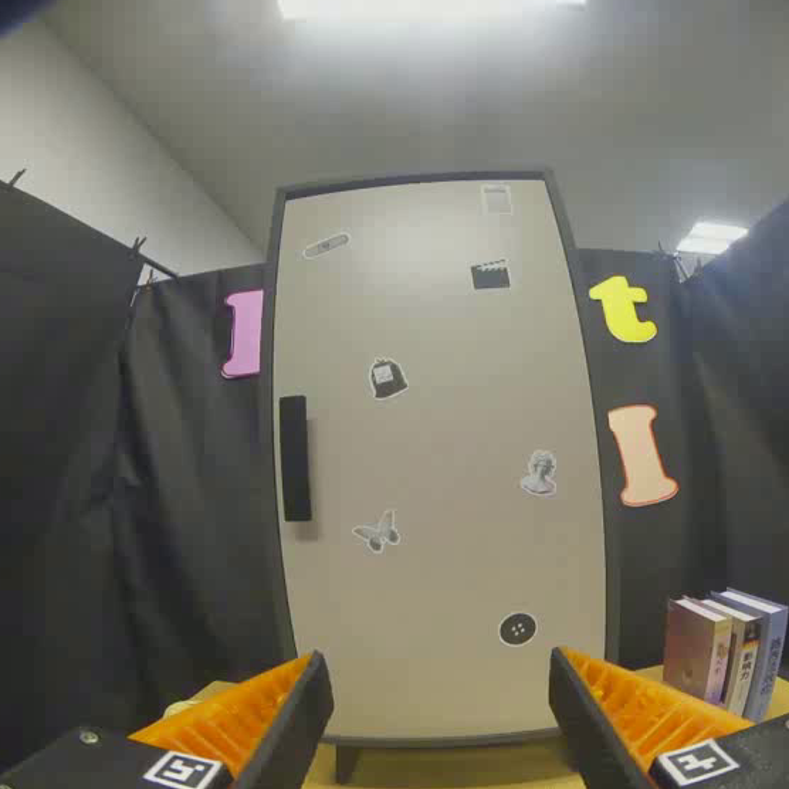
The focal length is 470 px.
[INFO] width (the closed cabinet door): 33 centimetres
